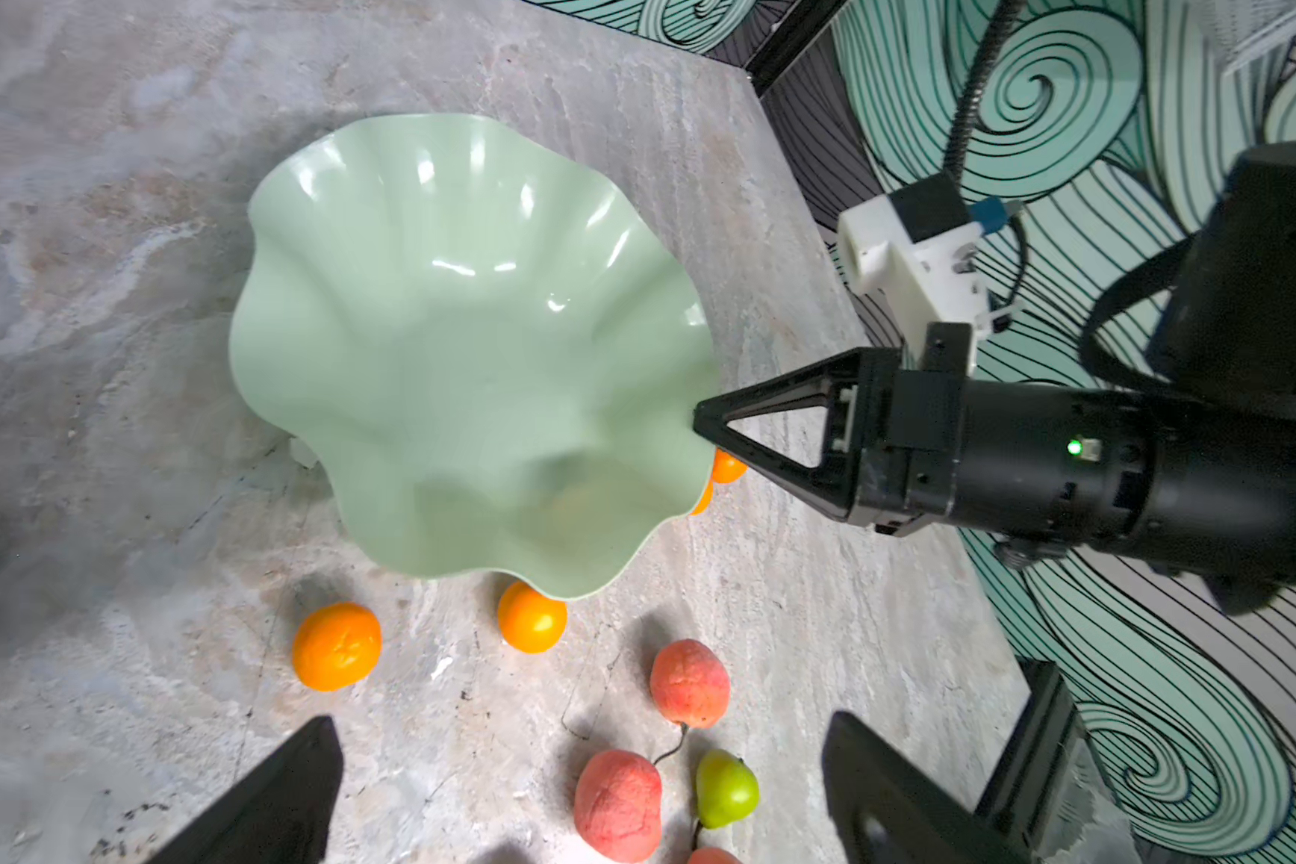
Query: Looking through the back of a transparency of this image, is the green pear at [725, 779] on the right or left of the orange at [337, 638]?
Result: left
Query: If the length of the pale green fruit bowl at [471, 340] is found by multiplying the length of the green pear at [725, 779] by some factor, would a factor bigger than 1 be wrong?
Result: no
Query: Would the green pear at [725, 779] slide through a gap that the pale green fruit bowl at [471, 340] only barely fits through?
Result: yes
Query: Which of the green pear at [725, 779] or the orange at [337, 638] would a right-to-left scan of the image pass over first?
Result: the green pear
